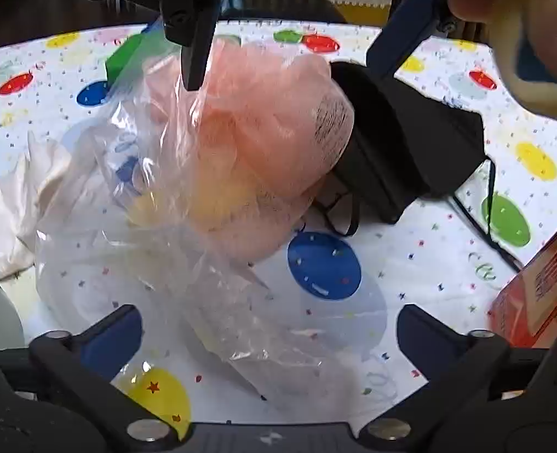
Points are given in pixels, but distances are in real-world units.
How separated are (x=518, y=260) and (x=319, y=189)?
139 millimetres

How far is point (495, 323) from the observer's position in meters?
0.199

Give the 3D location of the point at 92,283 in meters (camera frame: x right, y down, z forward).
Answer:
(-0.099, 0.031, 0.202)

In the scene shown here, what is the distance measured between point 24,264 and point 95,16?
8.846 feet

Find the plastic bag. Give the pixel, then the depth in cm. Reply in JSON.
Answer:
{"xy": [186, 262], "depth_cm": 14.5}

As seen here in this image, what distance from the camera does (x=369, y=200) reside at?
0.238 m

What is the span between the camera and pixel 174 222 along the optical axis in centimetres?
15.4

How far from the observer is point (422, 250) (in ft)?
0.773

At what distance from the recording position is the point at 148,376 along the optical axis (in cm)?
17.4

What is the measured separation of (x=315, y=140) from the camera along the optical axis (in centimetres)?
20.5

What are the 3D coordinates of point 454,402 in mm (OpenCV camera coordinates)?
(33, 33, 67)

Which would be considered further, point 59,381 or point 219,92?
point 219,92

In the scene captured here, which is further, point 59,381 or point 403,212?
point 403,212

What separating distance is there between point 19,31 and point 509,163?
115.44 inches

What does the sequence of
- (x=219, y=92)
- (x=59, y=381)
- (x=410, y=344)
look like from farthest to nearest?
1. (x=219, y=92)
2. (x=410, y=344)
3. (x=59, y=381)

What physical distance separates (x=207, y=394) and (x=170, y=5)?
6.08 inches

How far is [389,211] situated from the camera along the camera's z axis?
244 millimetres

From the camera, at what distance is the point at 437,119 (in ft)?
0.894
